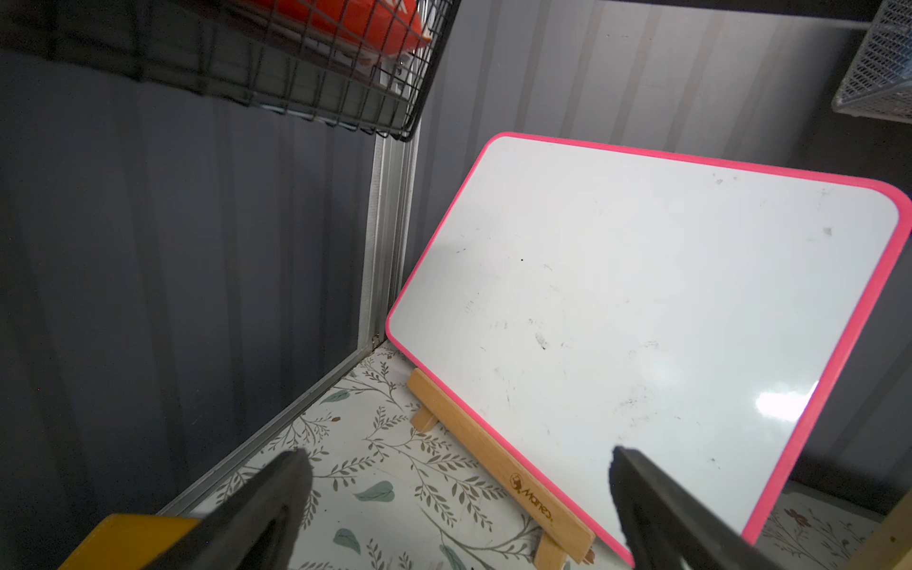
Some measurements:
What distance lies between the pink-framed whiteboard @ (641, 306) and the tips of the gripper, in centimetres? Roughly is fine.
22 centimetres
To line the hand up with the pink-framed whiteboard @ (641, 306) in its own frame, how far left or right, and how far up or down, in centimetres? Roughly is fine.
right 15 centimetres and down 4 centimetres
